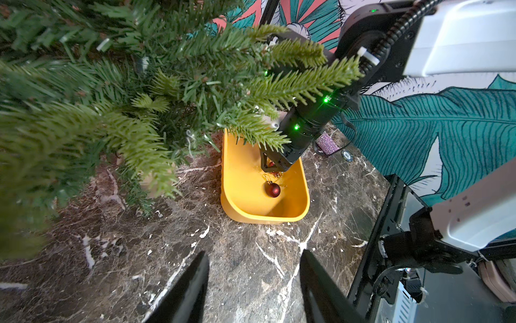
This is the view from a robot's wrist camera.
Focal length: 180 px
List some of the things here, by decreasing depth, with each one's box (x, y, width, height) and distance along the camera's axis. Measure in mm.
purple glittery box: [316, 132, 23, 23], 512 mm
red christmas ornament: [266, 181, 15, 17], 364 mm
yellow plastic bin: [221, 131, 89, 93], 353 mm
green artificial christmas tree: [0, 0, 360, 257], 143 mm

